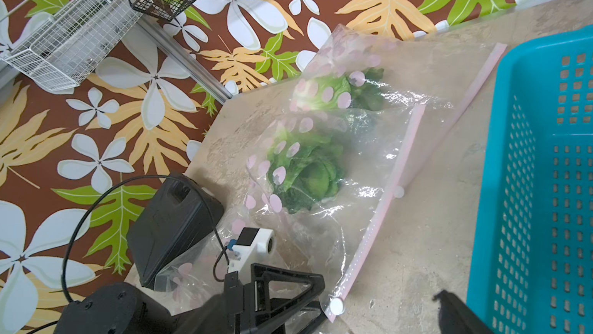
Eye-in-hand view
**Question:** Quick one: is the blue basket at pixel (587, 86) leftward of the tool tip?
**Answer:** No.

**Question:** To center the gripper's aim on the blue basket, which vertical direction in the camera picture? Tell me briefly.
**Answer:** Up, in its own frame.

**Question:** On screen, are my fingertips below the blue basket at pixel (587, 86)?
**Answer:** Yes.

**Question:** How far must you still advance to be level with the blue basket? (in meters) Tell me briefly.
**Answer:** Approx. 0.195 m.

